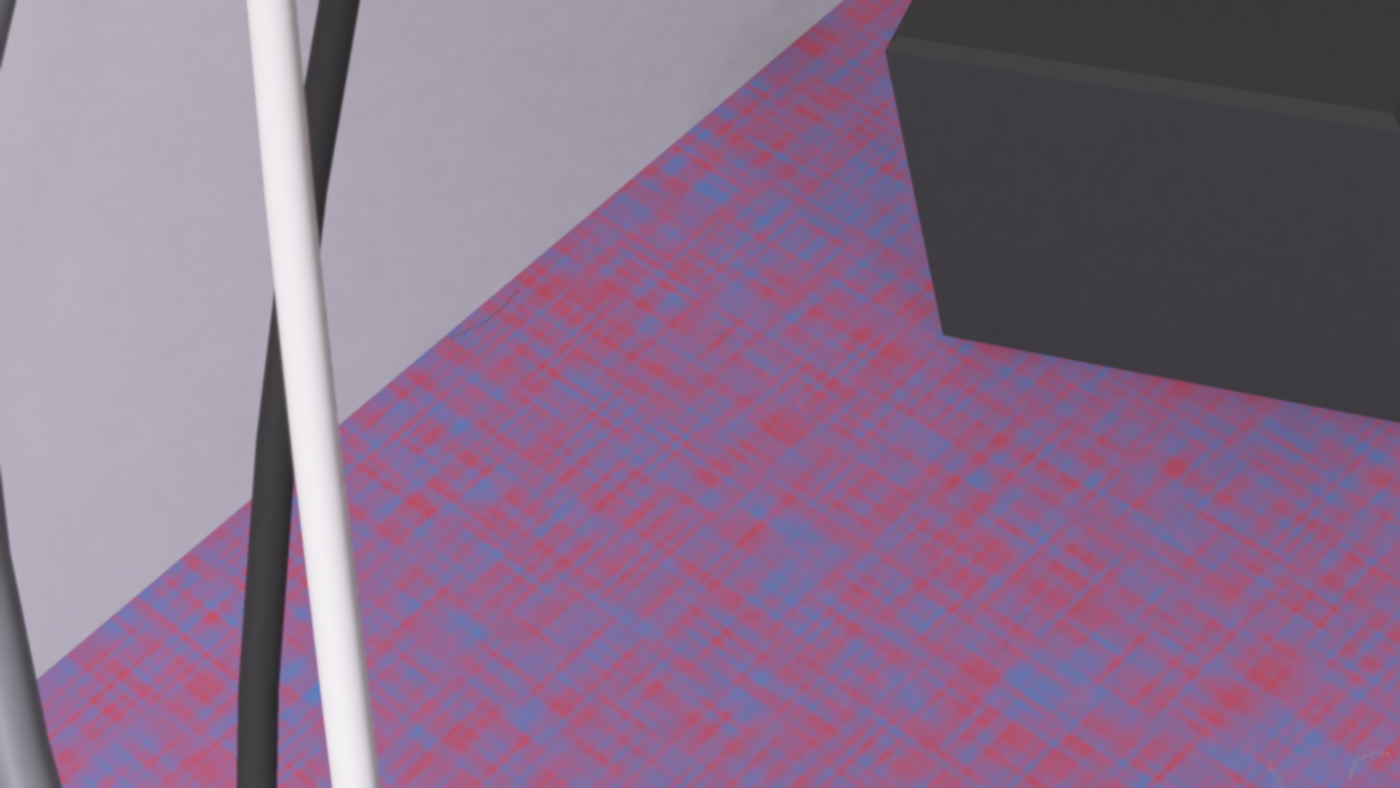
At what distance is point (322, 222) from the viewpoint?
0.424 meters

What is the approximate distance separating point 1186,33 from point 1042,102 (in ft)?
0.088

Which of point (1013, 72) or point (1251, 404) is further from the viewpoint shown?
point (1251, 404)

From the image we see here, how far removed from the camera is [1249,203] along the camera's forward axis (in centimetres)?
59.1

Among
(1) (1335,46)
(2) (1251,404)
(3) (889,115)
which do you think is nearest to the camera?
(1) (1335,46)

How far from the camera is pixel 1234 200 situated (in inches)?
23.30

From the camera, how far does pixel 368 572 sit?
25.33 inches

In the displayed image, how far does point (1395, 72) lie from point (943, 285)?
10.4cm

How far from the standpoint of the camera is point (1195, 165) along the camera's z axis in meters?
0.589

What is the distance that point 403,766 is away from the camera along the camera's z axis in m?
0.612

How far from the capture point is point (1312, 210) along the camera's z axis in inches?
23.06

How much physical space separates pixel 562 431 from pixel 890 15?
0.121m

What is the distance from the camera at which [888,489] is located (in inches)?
24.92

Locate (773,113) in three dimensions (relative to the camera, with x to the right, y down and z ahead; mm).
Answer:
(15, -56, 703)

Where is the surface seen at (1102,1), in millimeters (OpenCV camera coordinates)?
(68, -67, 594)

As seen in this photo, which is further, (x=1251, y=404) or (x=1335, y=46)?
(x=1251, y=404)

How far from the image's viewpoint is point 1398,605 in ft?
1.952

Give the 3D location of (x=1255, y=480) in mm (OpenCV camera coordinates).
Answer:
(98, 15, 618)

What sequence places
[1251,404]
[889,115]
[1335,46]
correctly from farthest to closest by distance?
1. [889,115]
2. [1251,404]
3. [1335,46]

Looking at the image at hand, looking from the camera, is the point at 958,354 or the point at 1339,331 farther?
the point at 958,354

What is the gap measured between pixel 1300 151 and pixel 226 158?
7.33 inches

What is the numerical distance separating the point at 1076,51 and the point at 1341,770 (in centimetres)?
12.7

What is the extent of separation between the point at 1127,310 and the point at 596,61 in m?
0.119
